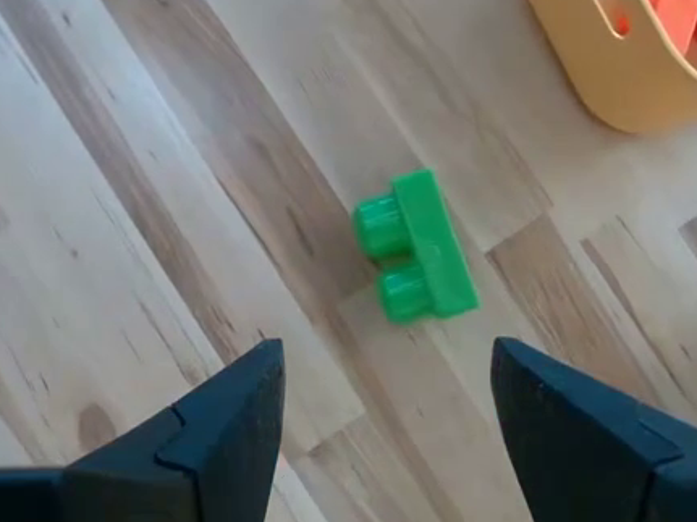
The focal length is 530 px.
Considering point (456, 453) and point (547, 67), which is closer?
point (456, 453)

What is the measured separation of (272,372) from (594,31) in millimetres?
217

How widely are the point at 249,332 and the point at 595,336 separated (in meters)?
0.168

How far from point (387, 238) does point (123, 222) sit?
12.5 centimetres

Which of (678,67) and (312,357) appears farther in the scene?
(312,357)

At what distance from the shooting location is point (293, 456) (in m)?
0.241

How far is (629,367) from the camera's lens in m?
0.255

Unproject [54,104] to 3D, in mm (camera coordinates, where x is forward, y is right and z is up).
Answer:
(252, -143, 76)

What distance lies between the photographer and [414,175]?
0.227 metres

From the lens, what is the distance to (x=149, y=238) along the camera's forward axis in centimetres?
24.8

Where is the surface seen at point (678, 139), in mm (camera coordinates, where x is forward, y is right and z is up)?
(270, 169, 62)

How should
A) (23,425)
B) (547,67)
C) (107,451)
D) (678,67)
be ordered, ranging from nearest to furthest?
1. (107,451)
2. (678,67)
3. (23,425)
4. (547,67)

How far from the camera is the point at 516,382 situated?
0.300ft

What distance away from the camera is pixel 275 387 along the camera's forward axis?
93 mm

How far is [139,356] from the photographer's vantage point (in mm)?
242

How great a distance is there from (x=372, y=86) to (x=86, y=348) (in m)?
0.186

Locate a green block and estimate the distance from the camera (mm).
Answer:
(414, 270), 230 mm

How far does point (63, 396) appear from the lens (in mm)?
237
